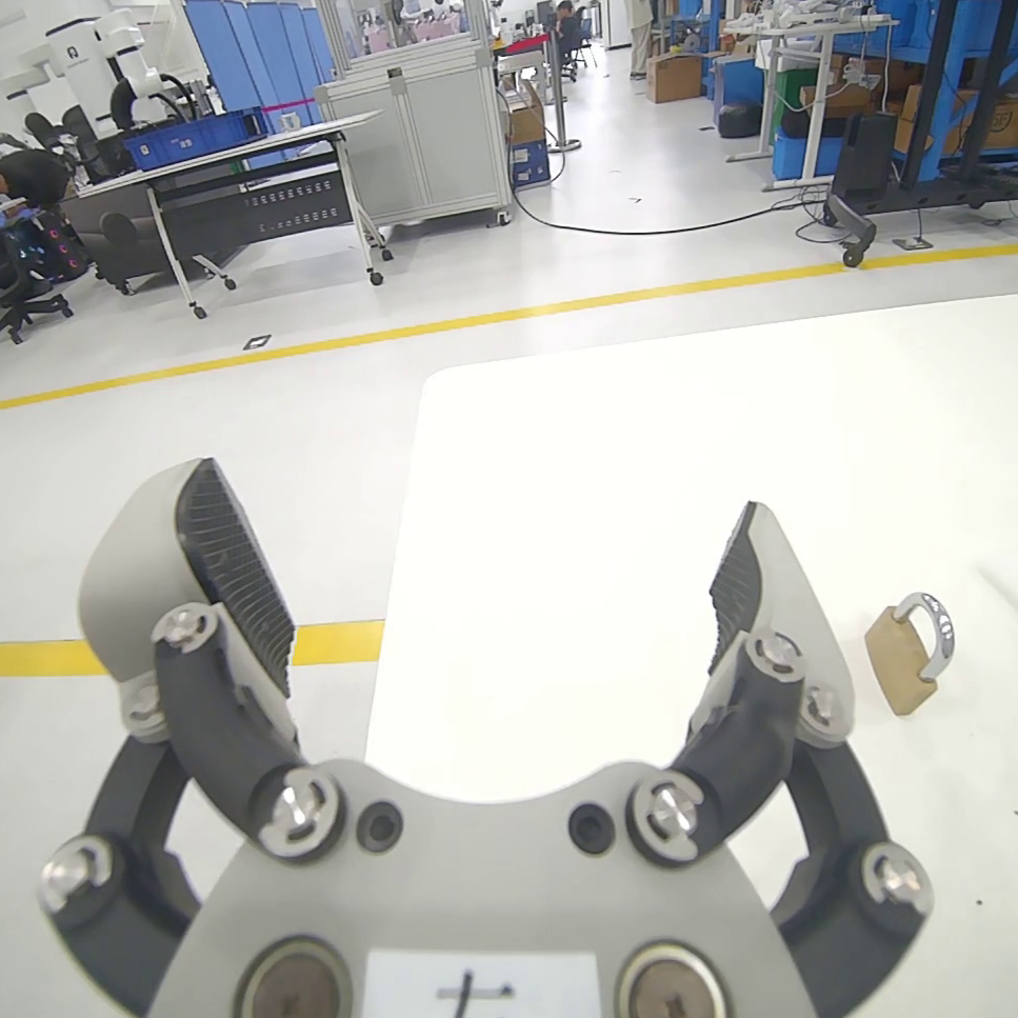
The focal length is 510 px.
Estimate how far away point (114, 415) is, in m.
2.138
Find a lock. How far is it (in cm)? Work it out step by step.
Location: (906, 661)
Edge pixels: (889, 607), (935, 690)
Apparent span = sqrt((935 - 889)**2 + (690 - 607)**2) = 95 px
Real span ~ 4.1 cm
Depth = focal length * real span / apparent span = 510 * 4.1 / 95 = 22.0 cm
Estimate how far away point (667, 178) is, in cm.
316.8
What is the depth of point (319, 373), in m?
2.072
